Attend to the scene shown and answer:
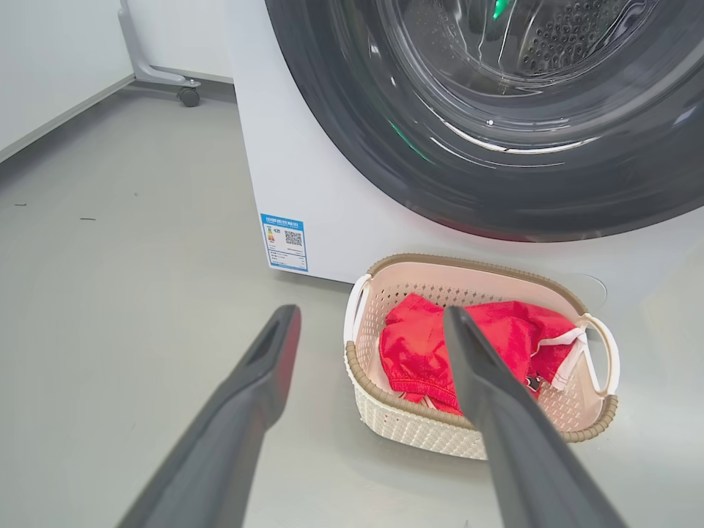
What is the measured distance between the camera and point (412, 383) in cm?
43.0

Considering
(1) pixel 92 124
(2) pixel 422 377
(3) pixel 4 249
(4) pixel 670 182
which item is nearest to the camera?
(4) pixel 670 182

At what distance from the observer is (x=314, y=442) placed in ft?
1.430

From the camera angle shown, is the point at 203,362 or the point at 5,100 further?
the point at 5,100

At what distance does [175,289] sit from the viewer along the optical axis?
612 millimetres

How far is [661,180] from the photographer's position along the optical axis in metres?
0.319

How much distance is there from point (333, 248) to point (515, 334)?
283 millimetres

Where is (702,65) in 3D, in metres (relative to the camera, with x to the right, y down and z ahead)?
(0.292, -0.168, 0.271)

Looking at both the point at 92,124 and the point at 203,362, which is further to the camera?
the point at 92,124

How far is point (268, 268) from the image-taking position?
655mm

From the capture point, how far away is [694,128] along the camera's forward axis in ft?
0.947

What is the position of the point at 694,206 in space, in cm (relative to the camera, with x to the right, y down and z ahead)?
(34.9, -6.0, 33.1)

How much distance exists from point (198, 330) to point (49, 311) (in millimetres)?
242

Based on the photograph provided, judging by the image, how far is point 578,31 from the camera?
1.062 ft

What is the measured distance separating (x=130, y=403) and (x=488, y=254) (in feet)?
1.679

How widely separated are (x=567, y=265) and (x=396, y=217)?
24.2cm

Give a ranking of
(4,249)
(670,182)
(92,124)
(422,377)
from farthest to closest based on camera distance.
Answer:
(92,124) → (4,249) → (422,377) → (670,182)

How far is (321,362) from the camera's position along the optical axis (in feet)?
1.700

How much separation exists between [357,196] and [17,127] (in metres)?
0.842

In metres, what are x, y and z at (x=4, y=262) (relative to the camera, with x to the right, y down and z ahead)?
(-0.612, -0.004, 0.650)

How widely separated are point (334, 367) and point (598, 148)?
0.416m

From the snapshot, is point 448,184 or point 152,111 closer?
point 448,184

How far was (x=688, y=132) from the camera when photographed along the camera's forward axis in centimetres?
29.2
